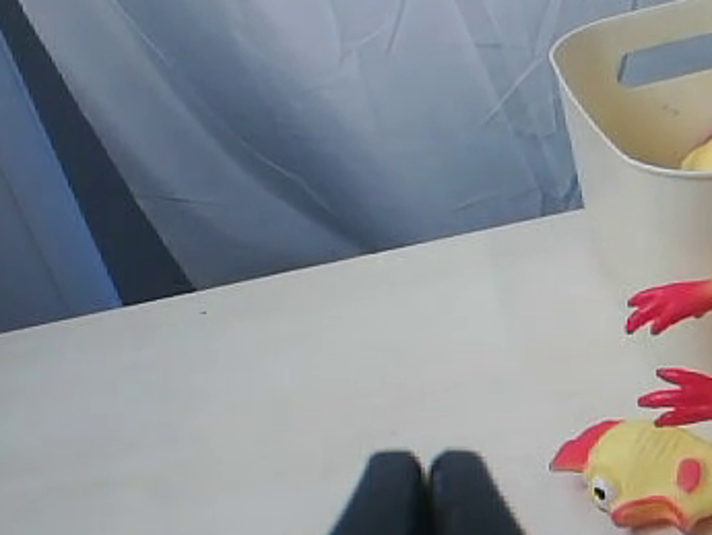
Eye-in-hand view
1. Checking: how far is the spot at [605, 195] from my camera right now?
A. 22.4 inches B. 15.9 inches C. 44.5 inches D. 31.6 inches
A. 22.4 inches
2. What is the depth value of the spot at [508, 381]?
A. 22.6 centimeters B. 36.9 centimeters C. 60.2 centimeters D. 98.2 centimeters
C. 60.2 centimeters
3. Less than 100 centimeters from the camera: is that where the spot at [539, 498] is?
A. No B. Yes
B. Yes
